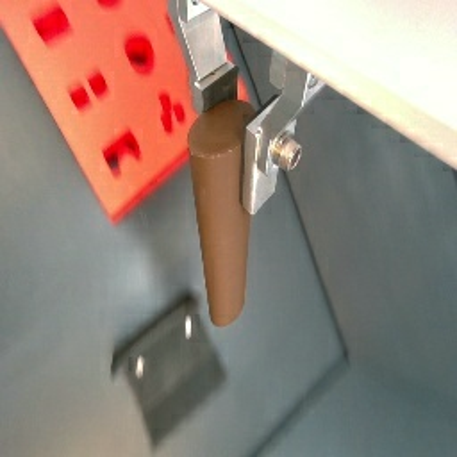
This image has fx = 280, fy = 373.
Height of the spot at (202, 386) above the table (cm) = 2.8
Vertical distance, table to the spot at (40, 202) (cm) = 0.0
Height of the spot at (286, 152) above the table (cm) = 31.4
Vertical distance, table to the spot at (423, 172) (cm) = 14.2
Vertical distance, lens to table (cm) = 41.1
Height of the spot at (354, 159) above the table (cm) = 8.5
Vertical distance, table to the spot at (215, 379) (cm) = 3.0
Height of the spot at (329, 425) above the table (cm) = 3.5
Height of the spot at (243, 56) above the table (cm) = 0.0
